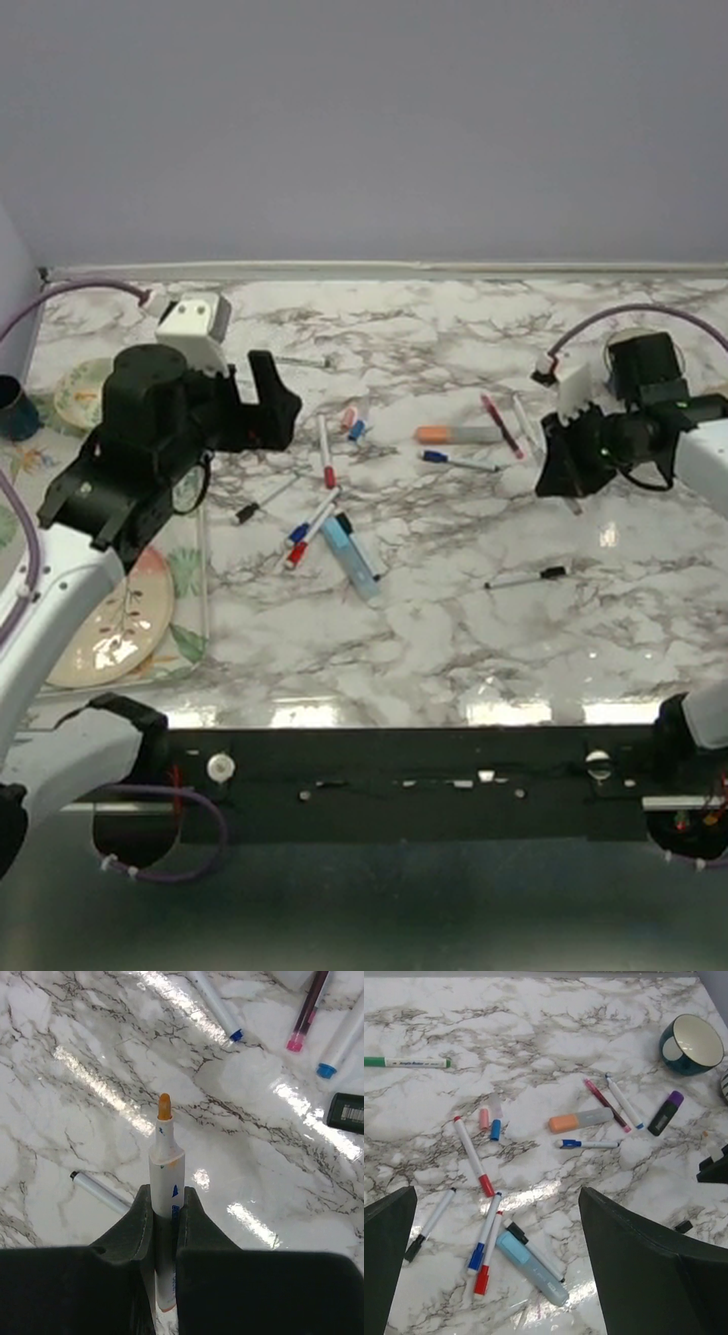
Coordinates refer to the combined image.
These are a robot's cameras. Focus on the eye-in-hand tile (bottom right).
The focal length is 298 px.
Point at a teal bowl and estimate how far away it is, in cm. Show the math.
Position in the image: (691, 1043)
Endpoints: (668, 1025), (712, 1068)
Size in pixels = √((712 - 668)² + (1068 - 1025)²) = 62 px
Actual size ≈ 11.0 cm
Distance from the camera = focal length · actual size / size in pixels = 298 · 11.0 / 62 = 52.9 cm
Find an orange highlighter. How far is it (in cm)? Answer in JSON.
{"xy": [580, 1120], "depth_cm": 46.7}
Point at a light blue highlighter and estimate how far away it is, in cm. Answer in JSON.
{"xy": [531, 1268], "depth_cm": 37.8}
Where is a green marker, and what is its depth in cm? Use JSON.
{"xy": [406, 1062], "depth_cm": 42.6}
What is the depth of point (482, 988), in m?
0.521
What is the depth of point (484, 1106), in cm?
44.8
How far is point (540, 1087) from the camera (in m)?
0.486
